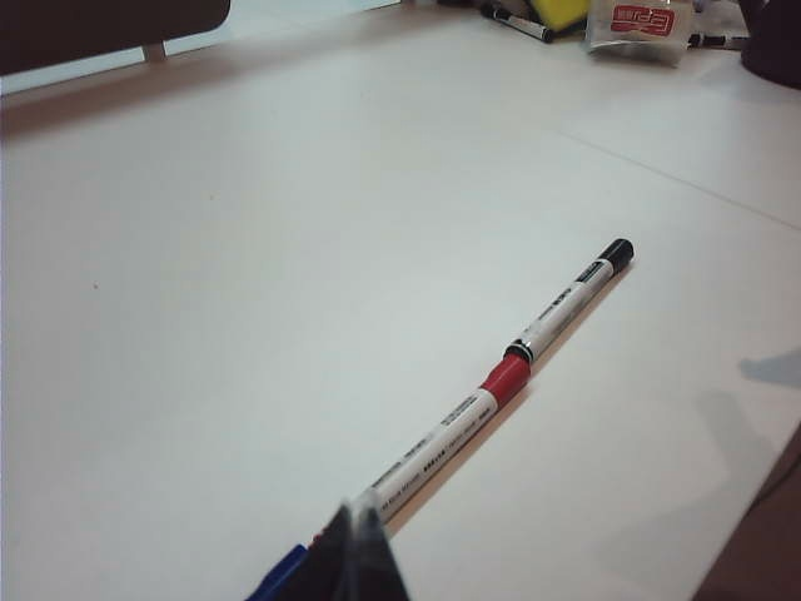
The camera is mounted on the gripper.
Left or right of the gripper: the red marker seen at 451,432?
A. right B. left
A
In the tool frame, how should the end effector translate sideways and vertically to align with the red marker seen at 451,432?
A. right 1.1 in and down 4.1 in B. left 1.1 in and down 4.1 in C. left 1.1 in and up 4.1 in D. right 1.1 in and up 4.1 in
A
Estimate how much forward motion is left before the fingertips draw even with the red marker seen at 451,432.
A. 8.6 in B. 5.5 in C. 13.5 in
B
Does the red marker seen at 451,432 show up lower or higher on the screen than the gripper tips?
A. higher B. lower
A
